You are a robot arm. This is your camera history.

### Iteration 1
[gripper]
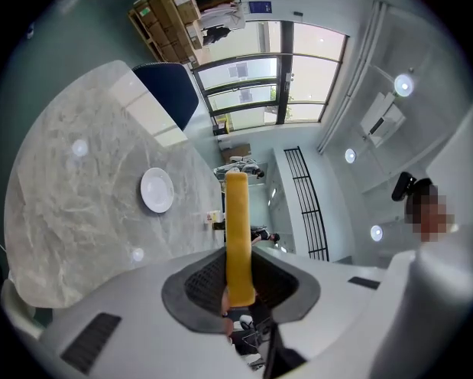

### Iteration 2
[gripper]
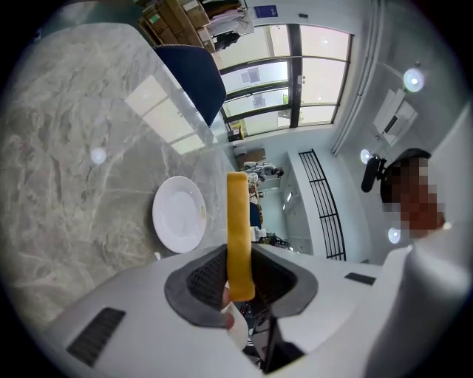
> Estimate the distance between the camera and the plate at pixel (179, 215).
Approximately 19.7 centimeters.
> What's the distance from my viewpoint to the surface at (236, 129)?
389.0 centimeters from the camera.
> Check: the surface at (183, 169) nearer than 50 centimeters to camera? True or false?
True
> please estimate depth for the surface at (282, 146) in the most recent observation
I'd say 449.7 centimeters.
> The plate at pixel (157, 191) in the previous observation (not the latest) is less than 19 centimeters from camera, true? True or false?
False
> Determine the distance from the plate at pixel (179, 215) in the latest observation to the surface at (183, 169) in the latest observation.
Approximately 11.1 centimeters.
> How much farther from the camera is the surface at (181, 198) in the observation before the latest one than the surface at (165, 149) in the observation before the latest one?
The surface at (181, 198) in the observation before the latest one is farther by 9.5 centimeters.
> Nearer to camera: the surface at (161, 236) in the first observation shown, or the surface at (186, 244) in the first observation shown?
Should be the surface at (161, 236) in the first observation shown.
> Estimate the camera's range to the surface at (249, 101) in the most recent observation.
It's roughly 304.6 centimeters from the lens.
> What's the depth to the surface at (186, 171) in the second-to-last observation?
About 53.7 centimeters from the camera.
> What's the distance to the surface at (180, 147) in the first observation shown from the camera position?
Maybe 49.0 centimeters.
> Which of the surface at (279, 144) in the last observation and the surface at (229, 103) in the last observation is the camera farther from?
It's the surface at (279, 144) in the last observation.
